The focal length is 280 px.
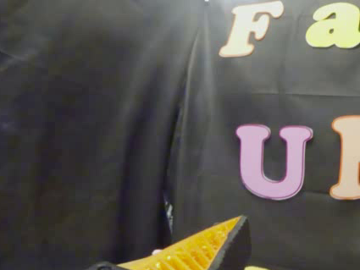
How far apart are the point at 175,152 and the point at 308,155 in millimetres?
581

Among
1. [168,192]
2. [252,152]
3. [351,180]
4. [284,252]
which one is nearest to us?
[351,180]

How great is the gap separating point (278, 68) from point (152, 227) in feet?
3.02

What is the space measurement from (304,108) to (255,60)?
34.6 cm

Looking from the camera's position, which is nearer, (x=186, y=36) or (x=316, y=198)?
(x=316, y=198)

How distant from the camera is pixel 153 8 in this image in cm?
110.8

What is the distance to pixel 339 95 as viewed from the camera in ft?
2.78

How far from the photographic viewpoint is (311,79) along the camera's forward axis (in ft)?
3.06

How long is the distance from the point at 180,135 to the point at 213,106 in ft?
0.68

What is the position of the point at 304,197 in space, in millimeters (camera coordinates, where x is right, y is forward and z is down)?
(418, 888, 262)

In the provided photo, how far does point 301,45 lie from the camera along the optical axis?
0.99m

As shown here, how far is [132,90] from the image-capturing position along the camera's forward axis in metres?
1.07

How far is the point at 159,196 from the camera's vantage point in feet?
3.85

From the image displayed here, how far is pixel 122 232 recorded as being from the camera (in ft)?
3.27

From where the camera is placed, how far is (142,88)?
1.11 m

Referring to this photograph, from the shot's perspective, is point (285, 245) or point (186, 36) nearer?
point (285, 245)

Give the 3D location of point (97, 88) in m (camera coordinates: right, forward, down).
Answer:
(-0.304, 0.941, -0.166)

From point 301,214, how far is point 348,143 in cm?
34.0

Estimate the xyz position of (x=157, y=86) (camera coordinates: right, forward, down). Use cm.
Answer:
(-10.6, 118.0, -22.4)

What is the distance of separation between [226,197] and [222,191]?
0.03 metres

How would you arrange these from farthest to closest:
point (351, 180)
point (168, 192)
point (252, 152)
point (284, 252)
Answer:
point (168, 192) → point (252, 152) → point (284, 252) → point (351, 180)

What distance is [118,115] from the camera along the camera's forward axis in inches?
40.19

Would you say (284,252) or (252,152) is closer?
(284,252)
